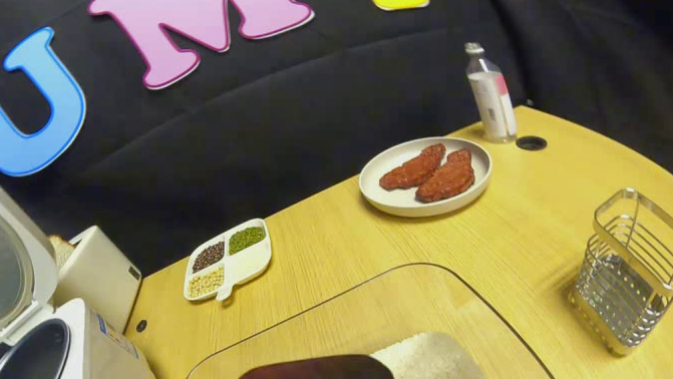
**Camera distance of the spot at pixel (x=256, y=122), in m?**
0.60 m.

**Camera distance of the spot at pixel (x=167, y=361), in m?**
0.31 m.

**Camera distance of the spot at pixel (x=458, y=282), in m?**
0.31 m.

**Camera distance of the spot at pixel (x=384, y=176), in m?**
0.53 m.

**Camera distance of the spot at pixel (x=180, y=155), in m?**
0.57 m.

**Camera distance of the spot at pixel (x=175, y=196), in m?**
0.59 m.

